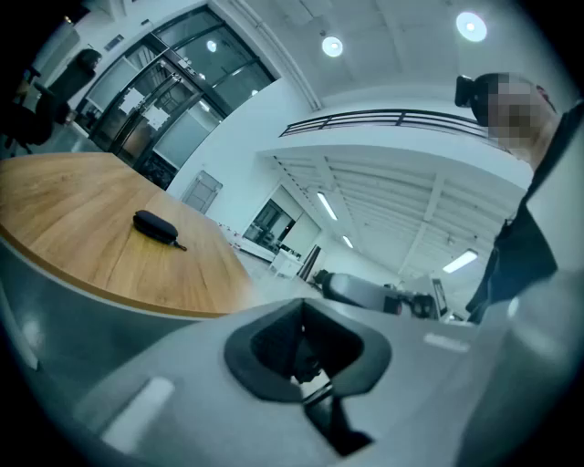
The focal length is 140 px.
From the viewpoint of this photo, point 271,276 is 3649 mm away.
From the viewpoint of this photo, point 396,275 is 3863 mm away.
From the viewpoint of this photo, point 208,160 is 2511 mm away.
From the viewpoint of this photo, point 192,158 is 2301 mm away.
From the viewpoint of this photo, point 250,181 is 3285 mm away.
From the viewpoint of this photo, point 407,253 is 2747 mm away.
